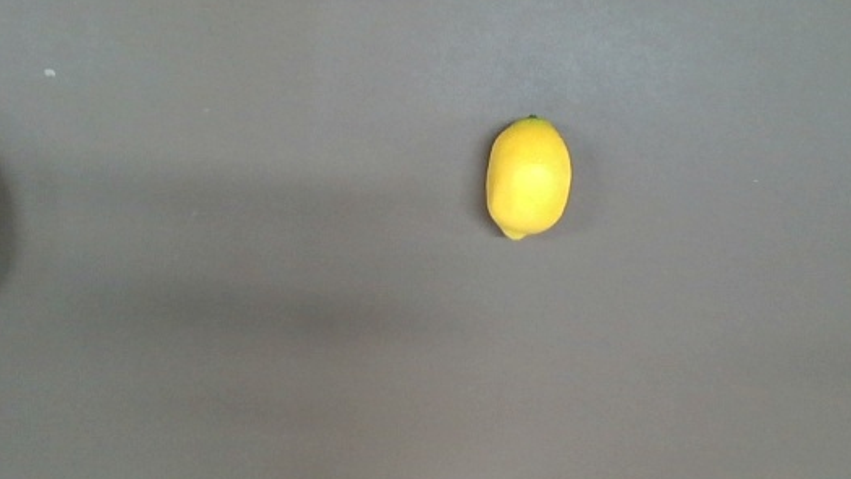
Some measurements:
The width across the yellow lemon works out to 6.3 cm.
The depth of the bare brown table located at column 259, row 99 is 47.1 cm.
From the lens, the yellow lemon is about 44.8 cm away.
